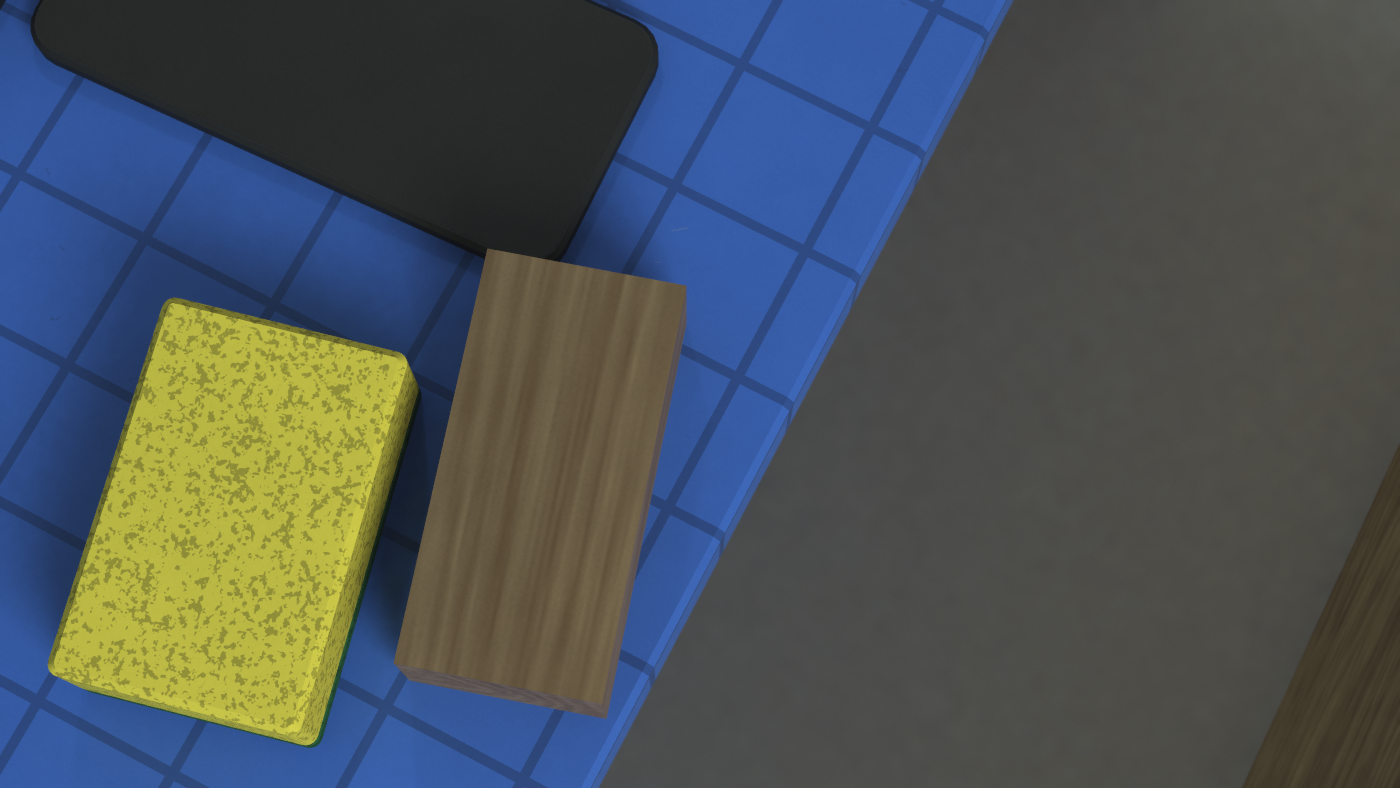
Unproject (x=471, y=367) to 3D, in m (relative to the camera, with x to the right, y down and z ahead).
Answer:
(-0.056, -0.007, 0.565)

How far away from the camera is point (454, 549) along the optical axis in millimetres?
554

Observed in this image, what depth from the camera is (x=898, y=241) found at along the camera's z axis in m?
1.564

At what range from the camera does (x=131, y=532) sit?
21.77 inches

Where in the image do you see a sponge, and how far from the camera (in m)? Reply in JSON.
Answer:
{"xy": [239, 523], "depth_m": 0.554}

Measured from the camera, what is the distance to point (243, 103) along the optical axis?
1.997 feet

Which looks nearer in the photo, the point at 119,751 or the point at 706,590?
the point at 119,751

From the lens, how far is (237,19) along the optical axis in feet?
2.016

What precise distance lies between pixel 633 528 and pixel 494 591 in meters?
0.037

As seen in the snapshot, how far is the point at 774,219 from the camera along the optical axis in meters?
0.610

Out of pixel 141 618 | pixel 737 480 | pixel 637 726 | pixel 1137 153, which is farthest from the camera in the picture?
pixel 1137 153

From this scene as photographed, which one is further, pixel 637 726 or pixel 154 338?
pixel 637 726

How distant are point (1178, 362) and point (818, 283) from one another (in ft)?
3.224

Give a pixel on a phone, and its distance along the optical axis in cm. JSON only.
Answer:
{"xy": [389, 97], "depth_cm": 60.9}

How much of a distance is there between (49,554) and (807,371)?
201mm

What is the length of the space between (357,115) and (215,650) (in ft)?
0.494

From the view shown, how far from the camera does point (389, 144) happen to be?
0.606m

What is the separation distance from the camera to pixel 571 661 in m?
0.547

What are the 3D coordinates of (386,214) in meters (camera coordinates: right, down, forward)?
(-0.083, -0.048, 0.608)
